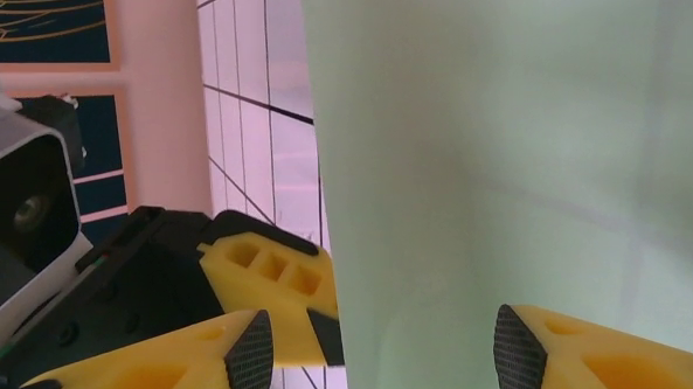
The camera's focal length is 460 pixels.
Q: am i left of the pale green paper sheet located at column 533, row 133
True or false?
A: true
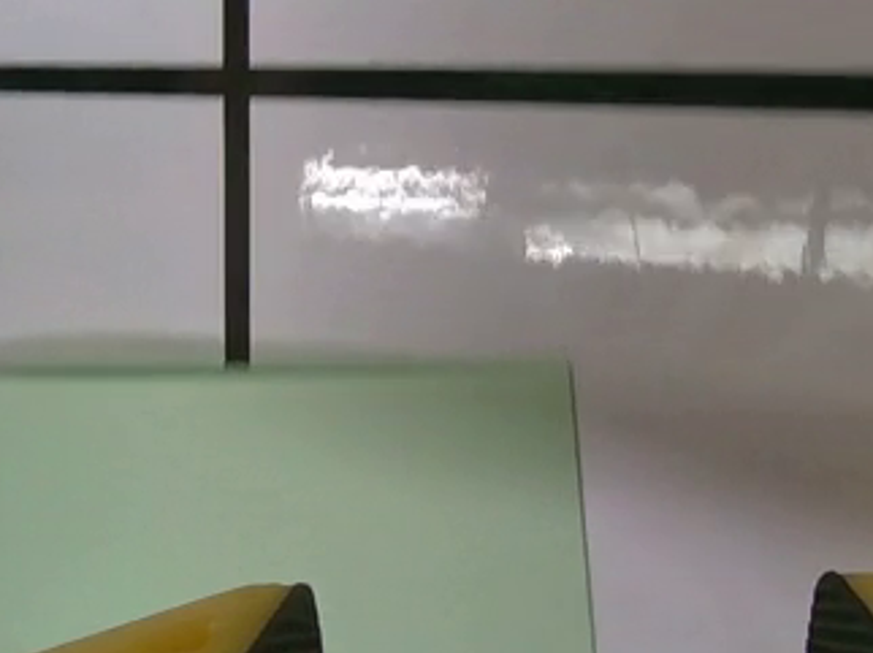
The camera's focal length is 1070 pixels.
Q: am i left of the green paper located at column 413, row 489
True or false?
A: false
